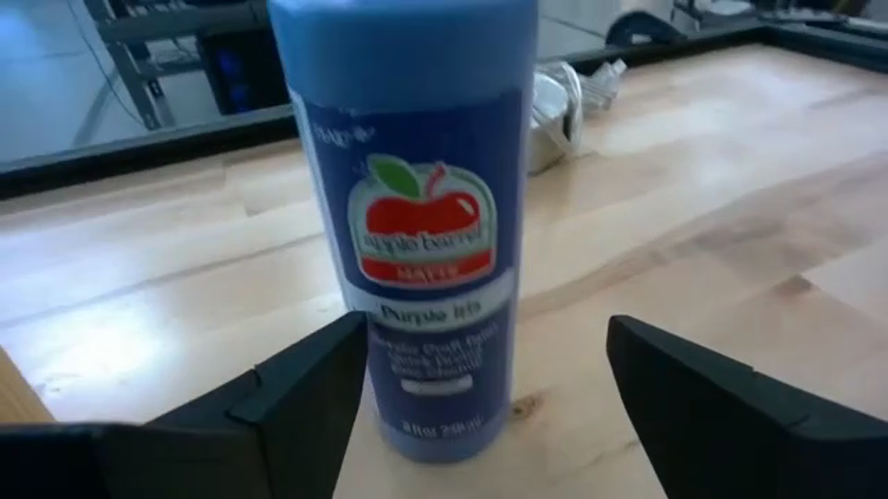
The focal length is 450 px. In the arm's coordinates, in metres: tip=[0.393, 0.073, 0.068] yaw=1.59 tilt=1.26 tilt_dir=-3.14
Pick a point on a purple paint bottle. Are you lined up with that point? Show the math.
Purple paint bottle: at (423, 208)
Going straight down, the gripper lands at: (480, 386)
Offset right in the picture ≈ -0.017 m
Offset up in the picture ≈ 0.002 m
Picture right, in the arm's axes = (cos(yaw), sin(yaw)) = (cos(1.59), sin(1.59)) = (-0.019, 1.000)
Picture up, in the arm's axes = (-sin(yaw), cos(yaw)) = (-1.000, -0.019)
Move = offset right * picture right + offset up * picture up = -0.017 * (-0.019, 1.000) + 0.002 * (-1.000, -0.019) = (-0.002, -0.017) m
New position = tip + move = (0.393, 0.073) + (-0.002, -0.017) = (0.391, 0.056) m
Distance to move = sqrt((-0.002)^2 + (-0.017)^2) = 0.017 m
Lined up (within 0.02 m)? 0.017 < 0.02, so yes
